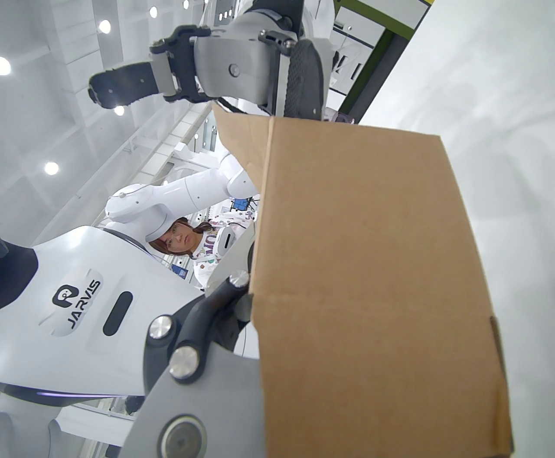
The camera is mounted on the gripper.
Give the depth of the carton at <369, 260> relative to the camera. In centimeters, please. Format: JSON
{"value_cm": 6}
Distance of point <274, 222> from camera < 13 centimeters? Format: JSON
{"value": true}
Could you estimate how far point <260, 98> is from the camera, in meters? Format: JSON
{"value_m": 0.15}
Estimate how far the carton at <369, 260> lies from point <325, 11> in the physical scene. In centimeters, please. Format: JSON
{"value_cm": 28}
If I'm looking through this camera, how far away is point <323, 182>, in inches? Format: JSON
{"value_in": 3}
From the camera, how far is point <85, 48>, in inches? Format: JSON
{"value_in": 132}
